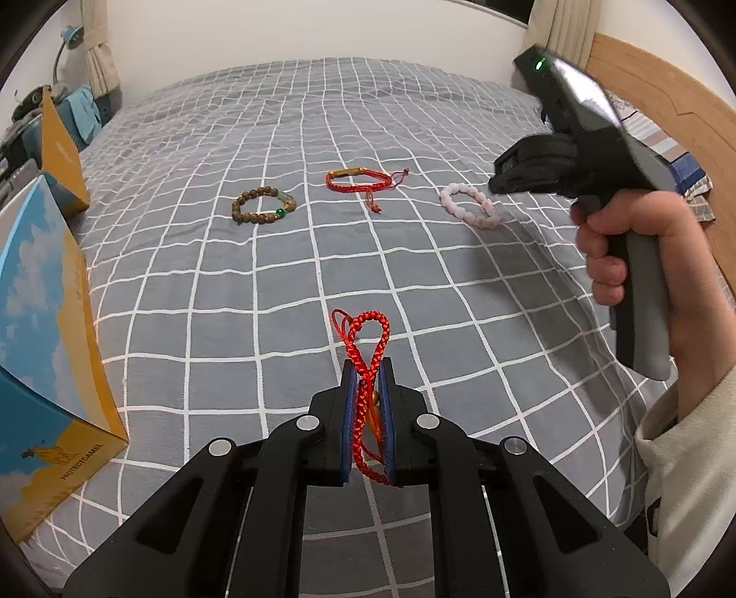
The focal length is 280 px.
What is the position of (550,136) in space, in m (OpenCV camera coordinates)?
(0.103, -0.093, 0.113)

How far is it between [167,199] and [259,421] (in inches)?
11.00

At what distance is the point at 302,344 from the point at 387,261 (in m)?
0.091

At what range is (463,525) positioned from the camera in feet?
0.134

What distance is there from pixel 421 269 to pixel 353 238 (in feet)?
0.198

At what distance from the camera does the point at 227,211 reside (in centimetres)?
24.4

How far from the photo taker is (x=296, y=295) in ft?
0.637

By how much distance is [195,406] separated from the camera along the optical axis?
137 millimetres

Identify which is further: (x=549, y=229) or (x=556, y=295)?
(x=549, y=229)

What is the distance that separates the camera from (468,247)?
23.8 centimetres

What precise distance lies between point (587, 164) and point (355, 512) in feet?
0.708

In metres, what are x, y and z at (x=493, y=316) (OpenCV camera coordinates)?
(0.094, 0.011, 0.195)

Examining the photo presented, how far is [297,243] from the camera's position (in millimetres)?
222

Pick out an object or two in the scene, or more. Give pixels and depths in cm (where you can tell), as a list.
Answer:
- brown wooden bead bracelet (263, 205)
- braided red bracelet (367, 368)
- grey checked bedspread (207, 285): 18.9 cm
- red cord bracelet (361, 181)
- pale pink bead bracelet (469, 204)

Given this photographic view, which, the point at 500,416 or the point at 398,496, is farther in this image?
the point at 500,416

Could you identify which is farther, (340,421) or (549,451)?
(549,451)

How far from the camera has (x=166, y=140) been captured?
1.404 feet

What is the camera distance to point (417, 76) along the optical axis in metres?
0.721
